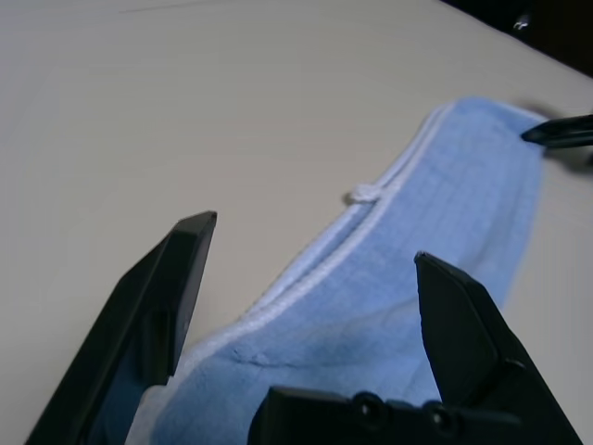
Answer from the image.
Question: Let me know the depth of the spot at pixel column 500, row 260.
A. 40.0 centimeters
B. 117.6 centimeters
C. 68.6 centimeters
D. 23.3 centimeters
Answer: D. 23.3 centimeters

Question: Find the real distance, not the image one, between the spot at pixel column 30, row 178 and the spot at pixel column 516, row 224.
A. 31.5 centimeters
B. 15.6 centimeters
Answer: A. 31.5 centimeters

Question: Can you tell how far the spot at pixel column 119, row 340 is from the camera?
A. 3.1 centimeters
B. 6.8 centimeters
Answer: B. 6.8 centimeters

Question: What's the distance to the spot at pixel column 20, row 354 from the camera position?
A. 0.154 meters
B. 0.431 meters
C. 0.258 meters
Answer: A. 0.154 meters

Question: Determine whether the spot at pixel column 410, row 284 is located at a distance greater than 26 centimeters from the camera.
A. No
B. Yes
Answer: A. No

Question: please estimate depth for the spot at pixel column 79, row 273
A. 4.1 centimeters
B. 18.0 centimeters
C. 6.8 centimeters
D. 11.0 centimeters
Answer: B. 18.0 centimeters

